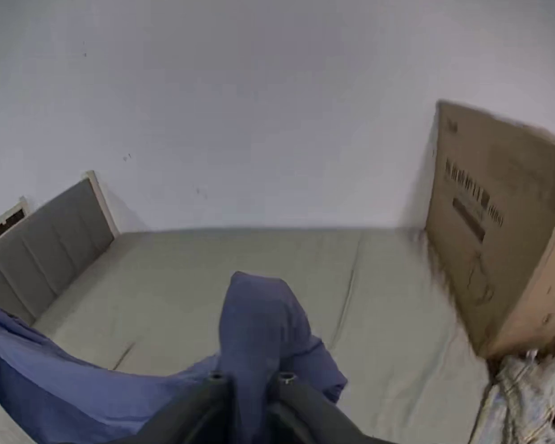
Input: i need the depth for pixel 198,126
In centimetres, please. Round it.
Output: Maybe 90 cm.
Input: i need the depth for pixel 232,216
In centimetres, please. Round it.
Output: Maybe 107 cm.
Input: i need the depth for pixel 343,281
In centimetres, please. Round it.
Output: Maybe 73 cm.
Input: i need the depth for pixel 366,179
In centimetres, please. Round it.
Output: Maybe 91 cm.
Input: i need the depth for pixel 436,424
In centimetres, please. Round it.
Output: Maybe 33 cm.
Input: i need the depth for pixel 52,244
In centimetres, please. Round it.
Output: Maybe 79 cm.
